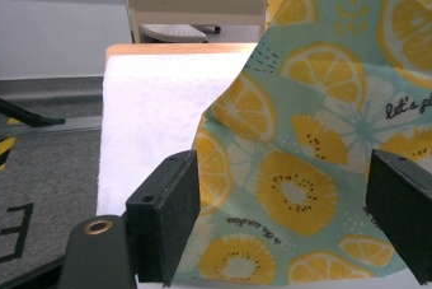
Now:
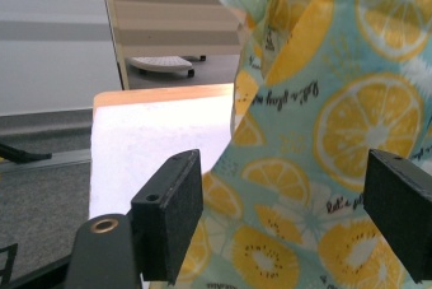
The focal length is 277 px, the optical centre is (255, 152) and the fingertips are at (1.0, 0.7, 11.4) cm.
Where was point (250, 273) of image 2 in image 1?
[277, 207]
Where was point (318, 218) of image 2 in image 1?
[372, 125]
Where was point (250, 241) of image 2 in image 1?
[280, 170]
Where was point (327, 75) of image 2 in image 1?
out of view
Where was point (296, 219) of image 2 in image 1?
[344, 129]
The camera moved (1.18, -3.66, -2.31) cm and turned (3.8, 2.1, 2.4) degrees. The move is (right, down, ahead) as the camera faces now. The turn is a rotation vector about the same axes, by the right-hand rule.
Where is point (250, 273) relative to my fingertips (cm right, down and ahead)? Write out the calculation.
In image 1: (277, 207)
Lens distortion: small
Corrected for the turn = (277, 207) rotated by (-3.8, -2.1, -2.4) degrees = (270, 225)
Parallax in y = 225 − 273 = -48 px
Pixels from centre = 225 − 152 = 73 px
Depth = (focal length × move down − pixels from centre × move ahead) / parallax = (277 × (-3.66) − 73 × (-2.31)) / (-48) = (-1013.82 − (-168.63)) / (-48) = -845.19 / (-48) = 17.6 cm
Right of the camera = (x − centre x) × depth / focal length = (250 − 255) × 17.6 / 277 = -0.3 cm
Down from the camera = (y − centre y) × depth / focal length = (273 − 152) × 17.6 / 277 = 7.7 cm
From the fingertips = (right, down, depth) − fingertips = (-0.3, 7.7, 17.6) − (1.0, 0.7, 11.4) = (-1.3, 7.0, 6.2) cm
Between the fingers? no
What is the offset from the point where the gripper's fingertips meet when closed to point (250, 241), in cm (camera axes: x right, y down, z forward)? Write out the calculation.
In image 1: (280, 170)
Lens distortion: small
Corrected for the turn = (280, 170) rotated by (-3.8, -2.1, -2.4) degrees = (271, 188)
Parallax in y = 188 − 241 = -53 px
Pixels from centre = 188 − 152 = 36 px
Depth = (focal length × move down − pixels from centre × move ahead) / parallax = (277 × (-3.66) − 36 × (-2.31)) / (-53) = (-1013.82 − (-83.16)) / (-53) = -930.66 / (-53) = 17.6 cm
Right of the camera = (x − centre x) × depth / focal length = (250 − 255) × 17.6 / 277 = -0.3 cm
Down from the camera = (y − centre y) × depth / focal length = (241 − 152) × 17.6 / 277 = 5.7 cm
From the fingertips = (right, down, depth) − fingertips = (-0.3, 5.7, 17.6) − (1.0, 0.7, 11.4) = (-1.3, 5.0, 6.2) cm
Between the fingers? no
